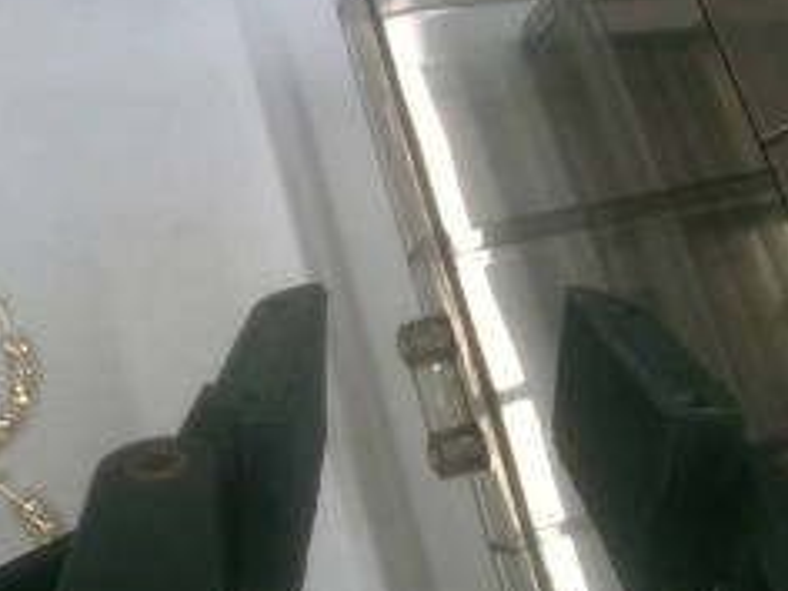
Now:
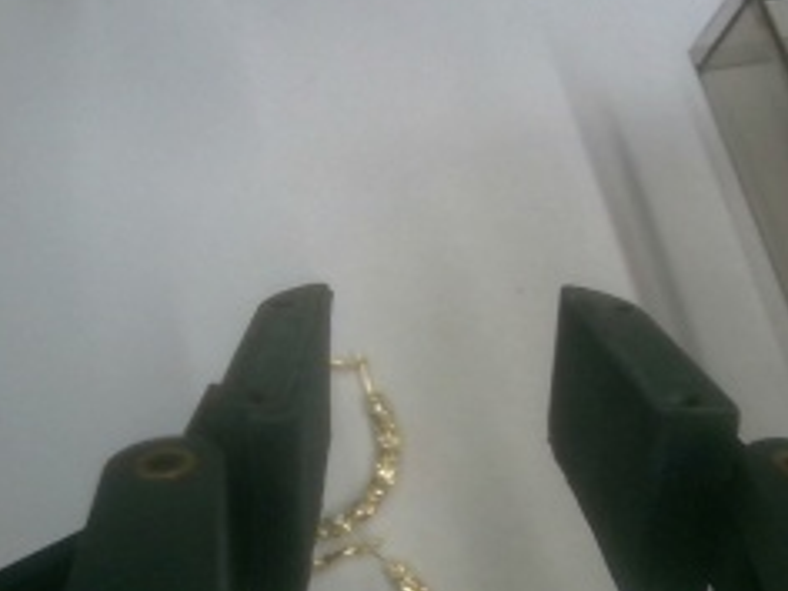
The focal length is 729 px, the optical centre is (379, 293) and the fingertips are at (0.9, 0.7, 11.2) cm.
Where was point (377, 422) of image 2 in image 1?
[11, 360]
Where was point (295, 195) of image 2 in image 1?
out of view
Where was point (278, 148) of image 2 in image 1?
out of view
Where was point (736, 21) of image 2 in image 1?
out of view
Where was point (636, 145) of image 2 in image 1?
[311, 92]
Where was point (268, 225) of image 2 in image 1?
out of view
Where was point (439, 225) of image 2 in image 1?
[97, 168]
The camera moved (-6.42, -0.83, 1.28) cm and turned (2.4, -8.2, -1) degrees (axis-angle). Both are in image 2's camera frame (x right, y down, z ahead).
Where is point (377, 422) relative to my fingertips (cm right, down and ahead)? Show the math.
Match in image 1: (11, 360)
Lens distortion: small
With the camera's turn undone = (11, 360) rotated by (-2.4, 8.2, 1) degrees = (131, 381)
Parallax in x = 131 - 377 = -246 px
Pixels from centre = 131 - 379 = -248 px
Depth = (focal length * move right - pixels from centre * move ahead) / parallax = (729 * (-6.42) - (-248) * 1.28) / (-246) = (-4680.18 - (-317.44)) / (-246) = -4362.74 / (-246) = 17.7 cm
Right of the camera = (x - centre x) * depth / focal length = (377 - 379) * 17.7 / 729 = 0.0 cm
Down from the camera = (y - centre y) * depth / focal length = (422 - 293) * 17.7 / 729 = 3.1 cm
Offset = (right, down, depth) - fingertips = (0.0, 3.1, 17.7) - (0.9, 0.7, 11.2) = (-0.9, 2.4, 6.5) cm
Would closing now pinch that exact spot? no
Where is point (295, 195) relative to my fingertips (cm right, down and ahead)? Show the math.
Match in image 1: out of view, so can't triangulate
Estimated depth: about 19.4 cm
Right of the camera = (x - centre x) * depth / focal length = (295 - 379) * 19.4 / 729 = -2.2 cm
Down from the camera = (y - centre y) * depth / focal length = (195 - 293) * 19.4 / 729 = -2.6 cm
Offset = (right, down, depth) - fingertips = (-2.2, -2.6, 19.4) - (0.9, 0.7, 11.2) = (-3.1, -3.3, 8.2) cm
Would closing now pinch that exact spot? no
